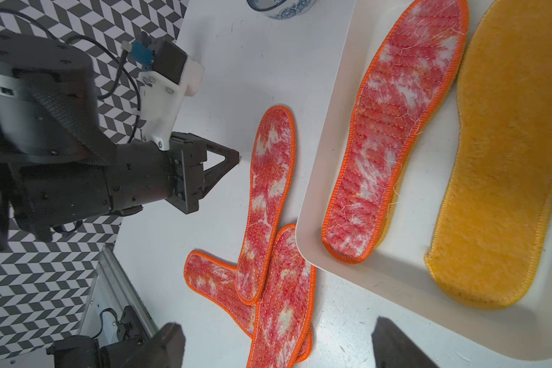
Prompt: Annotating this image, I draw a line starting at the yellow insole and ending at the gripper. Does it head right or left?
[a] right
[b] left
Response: b

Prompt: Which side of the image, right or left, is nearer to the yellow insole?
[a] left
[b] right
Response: b

